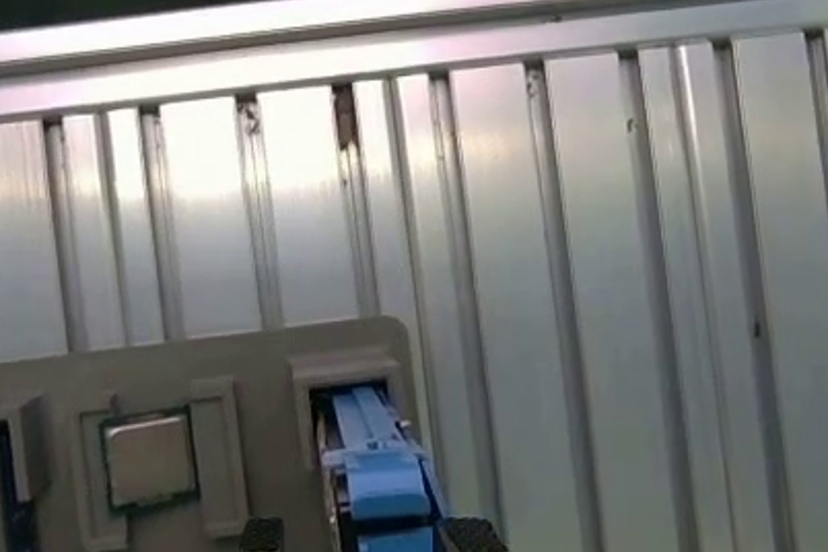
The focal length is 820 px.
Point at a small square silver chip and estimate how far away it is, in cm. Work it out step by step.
Pixel: (149, 460)
Edges: (107, 465), (193, 454)
Apparent span = √((193 − 107)² + (465 − 454)²) = 87 px
True span ≈ 3.3 cm
Distance from the camera = focal length × true span / apparent span = 820 × 3.3 / 87 = 31.1 cm
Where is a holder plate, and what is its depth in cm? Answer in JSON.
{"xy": [174, 365], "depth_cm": 32.4}
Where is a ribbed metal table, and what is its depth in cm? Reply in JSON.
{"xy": [627, 254], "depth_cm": 33.8}
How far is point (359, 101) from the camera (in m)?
0.337
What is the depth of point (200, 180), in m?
0.335
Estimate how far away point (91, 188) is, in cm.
33.4
